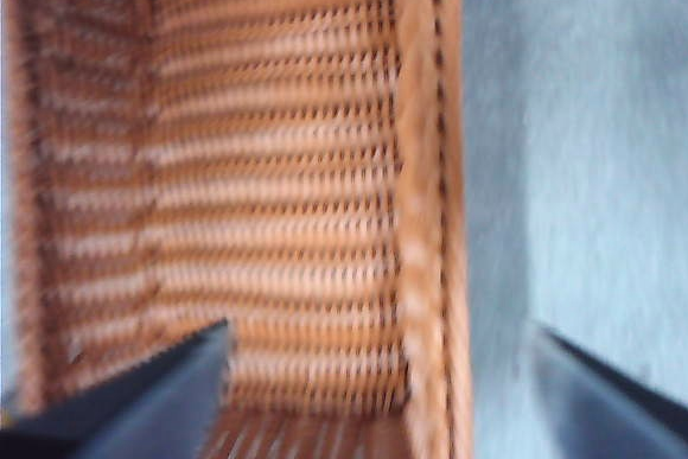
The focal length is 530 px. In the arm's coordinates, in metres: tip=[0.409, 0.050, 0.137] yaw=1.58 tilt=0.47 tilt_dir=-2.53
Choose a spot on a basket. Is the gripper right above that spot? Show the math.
Basket: at (235, 133)
Spot straight below the gripper: (436, 303)
Offset right in the image ≈ -0.106 m
Offset up in the image ≈ 0.073 m
Image right, in the arm's axes = (cos(yaw), sin(yaw)) = (cos(1.58), sin(1.58)) = (-0.009, 1.000)
Image up, in the arm's axes = (-sin(yaw), cos(yaw)) = (-1.000, -0.009)
Move = offset right × image right + offset up × image up = -0.106 × (-0.009, 1.000) + 0.073 × (-1.000, -0.009) = (-0.072, -0.107) m
Goal = tip + move = (0.409, 0.050) + (-0.072, -0.107) = (0.337, -0.057) m
Length of the move = √((-0.072)² + (-0.107)²) = 0.129 m
Lined up (within 0.02 m)? 0.129 ≥ 0.02, so no
